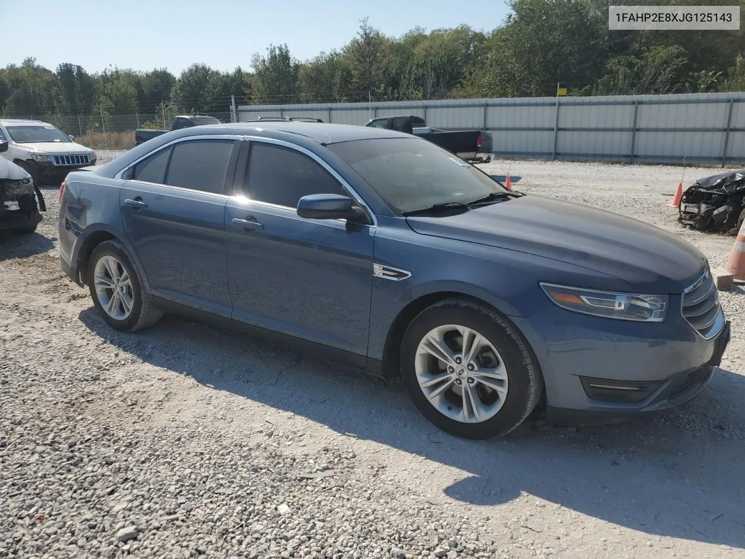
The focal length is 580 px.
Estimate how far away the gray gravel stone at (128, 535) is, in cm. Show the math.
Edge pixels: (115, 538), (139, 530)
True size ~ 10.8 cm
Apparent size = sqrt((139 - 115)**2 + (538 - 530)**2) = 25 px
Distance from the camera = focal length * true size / apparent size = 580 * 10.8 / 25 = 250.6 cm
